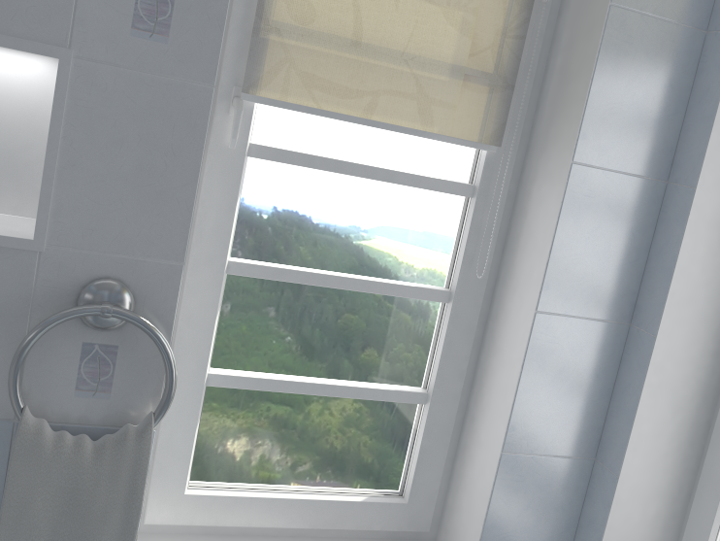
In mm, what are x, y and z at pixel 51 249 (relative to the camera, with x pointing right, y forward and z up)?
(-547, 1555, 38)

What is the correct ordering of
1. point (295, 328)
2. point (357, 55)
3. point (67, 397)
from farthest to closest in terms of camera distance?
point (295, 328) → point (357, 55) → point (67, 397)

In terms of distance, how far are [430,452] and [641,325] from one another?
590 mm

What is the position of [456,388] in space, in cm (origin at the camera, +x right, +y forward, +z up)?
(23, 207, -28)

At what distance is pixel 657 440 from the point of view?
1.93 metres

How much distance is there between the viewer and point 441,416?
2.08 meters

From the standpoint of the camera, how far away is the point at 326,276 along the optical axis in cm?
193

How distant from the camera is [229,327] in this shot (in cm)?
190

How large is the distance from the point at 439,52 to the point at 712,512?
1.18 meters

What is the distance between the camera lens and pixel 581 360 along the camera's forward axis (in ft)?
6.36

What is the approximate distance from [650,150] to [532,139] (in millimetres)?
271

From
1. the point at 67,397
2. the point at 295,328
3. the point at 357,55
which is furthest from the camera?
the point at 295,328

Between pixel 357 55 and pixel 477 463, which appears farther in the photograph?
pixel 477 463

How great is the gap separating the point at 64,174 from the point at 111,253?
16 centimetres

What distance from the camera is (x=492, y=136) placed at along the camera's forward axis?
6.34ft

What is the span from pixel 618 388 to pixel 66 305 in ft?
3.96

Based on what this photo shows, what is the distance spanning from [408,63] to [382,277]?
481mm

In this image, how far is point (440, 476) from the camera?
2120 millimetres

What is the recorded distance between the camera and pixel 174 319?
1648 mm

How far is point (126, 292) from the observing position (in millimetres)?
1599

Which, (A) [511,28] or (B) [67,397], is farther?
(A) [511,28]

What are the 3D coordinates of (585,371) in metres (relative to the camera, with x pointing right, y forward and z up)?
(0.52, 1.95, -0.23)

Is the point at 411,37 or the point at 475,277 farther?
the point at 475,277
